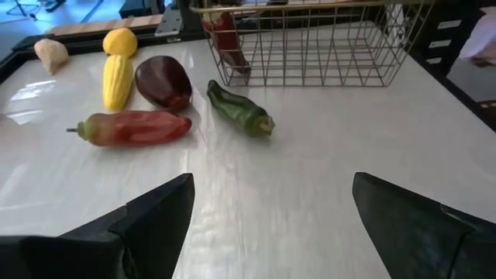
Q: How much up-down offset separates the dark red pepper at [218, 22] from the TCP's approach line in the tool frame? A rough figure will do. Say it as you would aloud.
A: up: nine centimetres
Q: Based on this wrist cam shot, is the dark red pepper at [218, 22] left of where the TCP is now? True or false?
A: true
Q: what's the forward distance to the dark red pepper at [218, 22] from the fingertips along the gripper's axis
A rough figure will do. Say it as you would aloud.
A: twenty-four centimetres
